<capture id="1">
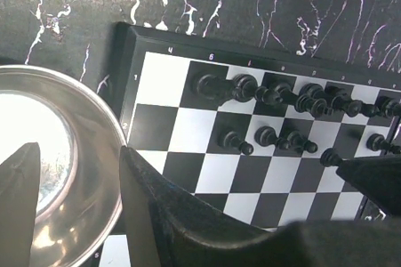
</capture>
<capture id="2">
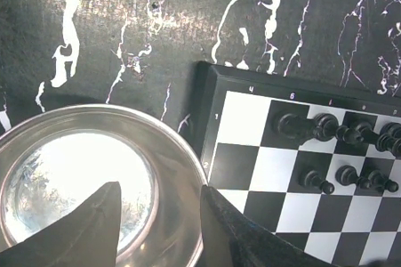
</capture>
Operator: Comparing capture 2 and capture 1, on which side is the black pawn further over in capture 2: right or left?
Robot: right
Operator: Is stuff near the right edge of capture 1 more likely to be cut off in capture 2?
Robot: yes
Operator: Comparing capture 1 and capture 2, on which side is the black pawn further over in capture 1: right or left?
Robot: left
